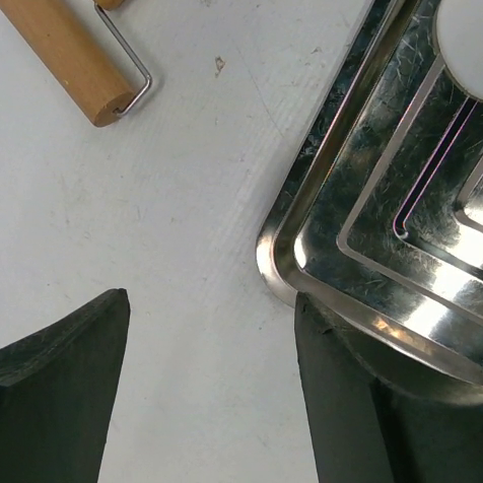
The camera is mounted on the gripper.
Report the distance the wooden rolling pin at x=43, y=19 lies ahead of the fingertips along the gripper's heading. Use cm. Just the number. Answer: 16.8
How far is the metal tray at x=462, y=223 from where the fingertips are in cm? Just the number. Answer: 15.8
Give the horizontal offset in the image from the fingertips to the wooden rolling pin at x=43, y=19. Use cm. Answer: left: 9.8
